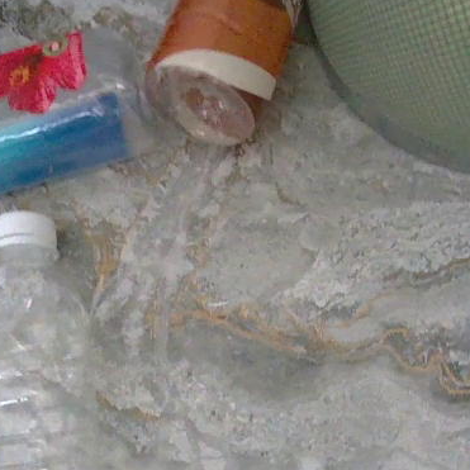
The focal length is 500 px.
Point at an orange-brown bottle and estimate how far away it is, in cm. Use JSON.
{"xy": [219, 56], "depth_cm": 20.5}
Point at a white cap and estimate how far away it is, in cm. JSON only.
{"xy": [17, 227], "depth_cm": 24.0}
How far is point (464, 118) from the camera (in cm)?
19.9
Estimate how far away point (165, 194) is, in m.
0.266
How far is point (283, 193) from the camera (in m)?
0.258
